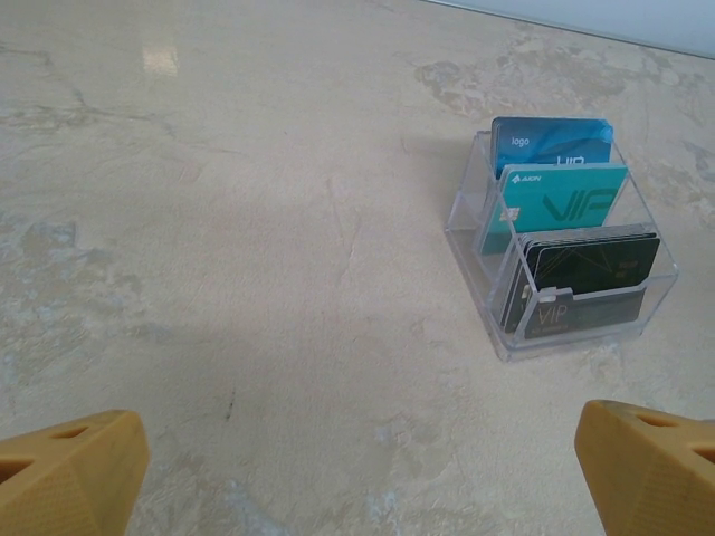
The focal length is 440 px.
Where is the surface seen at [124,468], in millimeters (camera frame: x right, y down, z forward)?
(-46, 41, 88)

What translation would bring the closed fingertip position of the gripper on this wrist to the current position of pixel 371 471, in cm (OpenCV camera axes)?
(0.8, 6.0, 10.4)

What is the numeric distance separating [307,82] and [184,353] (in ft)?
0.791

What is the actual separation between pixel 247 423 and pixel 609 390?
202mm

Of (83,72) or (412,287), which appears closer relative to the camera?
(412,287)

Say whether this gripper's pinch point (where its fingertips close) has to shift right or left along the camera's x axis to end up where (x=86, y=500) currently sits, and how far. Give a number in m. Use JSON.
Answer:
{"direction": "left", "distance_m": 0.048}

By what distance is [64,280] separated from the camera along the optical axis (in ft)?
0.711

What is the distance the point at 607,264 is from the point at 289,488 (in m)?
0.203

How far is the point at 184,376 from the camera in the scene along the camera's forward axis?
8.02 inches

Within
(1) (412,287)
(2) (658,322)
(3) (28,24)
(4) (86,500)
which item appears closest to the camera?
(4) (86,500)

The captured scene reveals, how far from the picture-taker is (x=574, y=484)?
214 mm

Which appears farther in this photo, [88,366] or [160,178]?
[160,178]

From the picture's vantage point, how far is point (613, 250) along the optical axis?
240mm

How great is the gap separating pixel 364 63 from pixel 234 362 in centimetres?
29.2

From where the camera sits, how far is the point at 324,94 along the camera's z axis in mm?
346

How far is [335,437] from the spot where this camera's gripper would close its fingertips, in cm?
11.9

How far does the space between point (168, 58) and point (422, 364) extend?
0.294 meters

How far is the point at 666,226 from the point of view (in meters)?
0.344

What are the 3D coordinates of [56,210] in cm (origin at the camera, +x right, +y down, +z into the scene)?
(-16.4, -3.0, 23.8)

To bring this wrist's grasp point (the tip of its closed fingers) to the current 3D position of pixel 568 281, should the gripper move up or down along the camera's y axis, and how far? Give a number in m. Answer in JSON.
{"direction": "up", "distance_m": 0.025}

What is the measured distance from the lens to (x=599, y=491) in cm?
8.7

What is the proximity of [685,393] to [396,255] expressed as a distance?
19.2cm

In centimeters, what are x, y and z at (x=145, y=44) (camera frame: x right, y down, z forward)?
(-16.1, -17.2, 33.6)

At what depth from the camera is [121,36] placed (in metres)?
0.335

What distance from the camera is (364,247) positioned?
268mm

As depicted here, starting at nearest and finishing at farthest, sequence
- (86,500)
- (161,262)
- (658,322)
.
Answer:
(86,500), (161,262), (658,322)

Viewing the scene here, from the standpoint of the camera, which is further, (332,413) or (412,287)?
(412,287)
